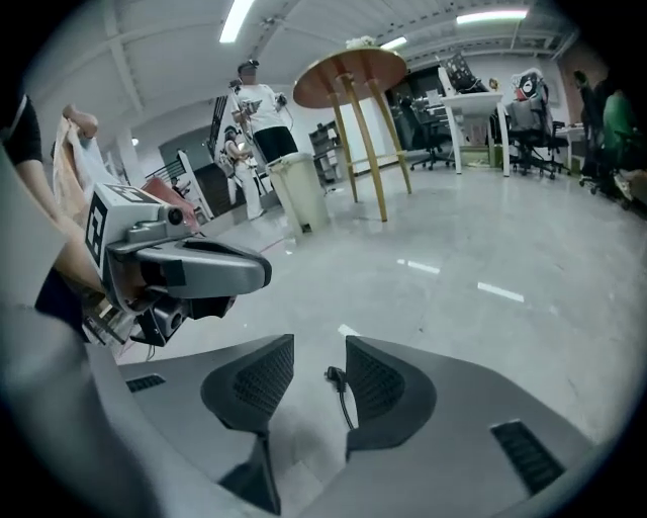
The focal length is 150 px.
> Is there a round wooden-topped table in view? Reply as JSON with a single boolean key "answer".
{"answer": true}
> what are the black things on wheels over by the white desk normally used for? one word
Sitting
> What's the 3D distance point (230, 341) to the floor at (455, 243) in m?
0.690
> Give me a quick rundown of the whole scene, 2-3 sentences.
Fisheye view of a bright indoor workspace with a shiny pale floor, with open gripper jaws at the bottom and another handheld gripper-like device with a black-and-white marker on the left. A person in a white top and cap stands behind a pale bin, next to a tall round table with wooden legs. Further back there are more people, white desks and black office chairs under strip lights.
> which of point (230, 341) and point (278, 233) does the camera see from farther away
point (278, 233)
